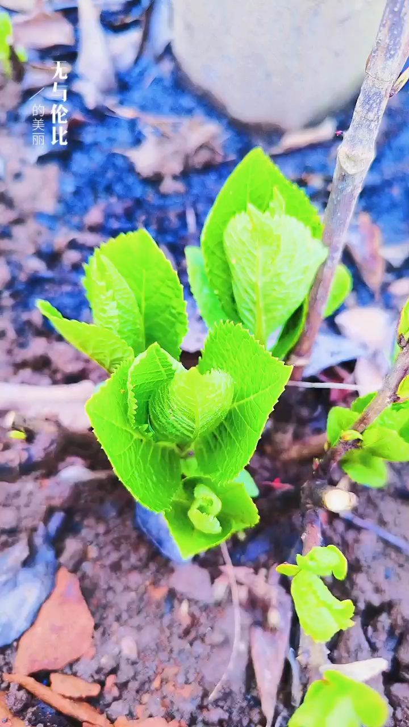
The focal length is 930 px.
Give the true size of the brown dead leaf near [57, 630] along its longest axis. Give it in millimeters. ~47 mm
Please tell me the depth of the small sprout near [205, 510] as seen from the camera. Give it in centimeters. ~32.0 cm
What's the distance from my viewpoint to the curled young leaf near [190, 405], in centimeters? ~29.4 cm
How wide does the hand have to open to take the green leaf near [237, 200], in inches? ~1.9 in
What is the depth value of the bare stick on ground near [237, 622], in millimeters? ~346 mm
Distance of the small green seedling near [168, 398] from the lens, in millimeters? ~300 mm
